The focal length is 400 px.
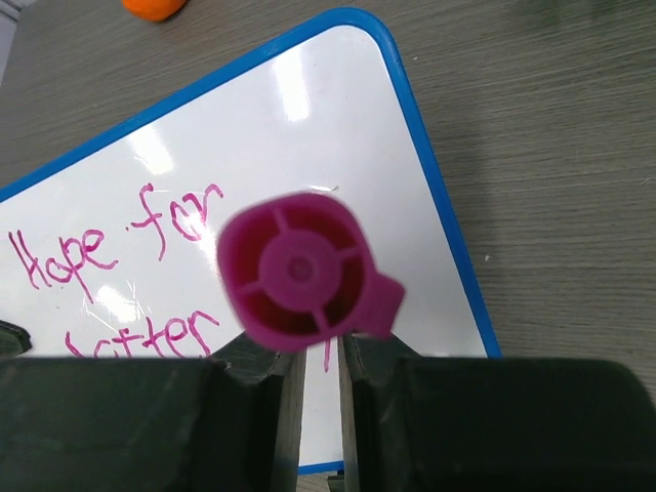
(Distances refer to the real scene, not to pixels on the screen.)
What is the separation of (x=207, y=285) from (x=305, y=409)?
8.4cm

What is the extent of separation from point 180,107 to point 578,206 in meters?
0.209

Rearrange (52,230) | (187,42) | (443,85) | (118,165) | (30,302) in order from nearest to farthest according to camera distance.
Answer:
(118,165)
(52,230)
(30,302)
(443,85)
(187,42)

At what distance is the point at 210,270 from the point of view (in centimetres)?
19.8

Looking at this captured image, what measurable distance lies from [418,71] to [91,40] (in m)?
0.463

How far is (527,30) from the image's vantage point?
250 mm

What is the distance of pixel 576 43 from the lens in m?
0.234

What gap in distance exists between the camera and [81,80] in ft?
1.665

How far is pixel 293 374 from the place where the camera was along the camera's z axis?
8.7cm

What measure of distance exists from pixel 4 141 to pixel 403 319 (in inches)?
26.20

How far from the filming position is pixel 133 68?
0.456m

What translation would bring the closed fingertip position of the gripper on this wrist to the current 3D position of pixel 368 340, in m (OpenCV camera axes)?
(0.012, 0.004, -0.058)

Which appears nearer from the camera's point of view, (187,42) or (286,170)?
(286,170)

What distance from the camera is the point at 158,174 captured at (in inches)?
7.38

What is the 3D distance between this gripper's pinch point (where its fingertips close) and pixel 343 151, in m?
0.059

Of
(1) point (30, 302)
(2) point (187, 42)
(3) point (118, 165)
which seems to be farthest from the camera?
(2) point (187, 42)

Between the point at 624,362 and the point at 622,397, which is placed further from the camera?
the point at 624,362

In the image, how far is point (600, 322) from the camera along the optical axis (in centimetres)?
20.1

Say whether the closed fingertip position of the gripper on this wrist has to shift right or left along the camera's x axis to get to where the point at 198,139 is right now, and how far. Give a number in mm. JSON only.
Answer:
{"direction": "left", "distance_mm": 55}

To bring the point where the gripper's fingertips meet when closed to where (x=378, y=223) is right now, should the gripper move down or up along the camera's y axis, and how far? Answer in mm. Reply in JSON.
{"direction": "up", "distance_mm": 27}

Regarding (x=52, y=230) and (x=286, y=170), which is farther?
(x=52, y=230)

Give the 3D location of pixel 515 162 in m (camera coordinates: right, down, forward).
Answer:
(0.110, -0.049, 0.237)

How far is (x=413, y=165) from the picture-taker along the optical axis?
0.160 meters

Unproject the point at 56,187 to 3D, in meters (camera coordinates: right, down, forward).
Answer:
(-0.139, -0.030, 0.203)

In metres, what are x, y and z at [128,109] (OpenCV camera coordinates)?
(-0.224, -0.152, 0.443)

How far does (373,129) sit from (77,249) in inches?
6.65

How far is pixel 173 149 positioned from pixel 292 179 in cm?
5.7
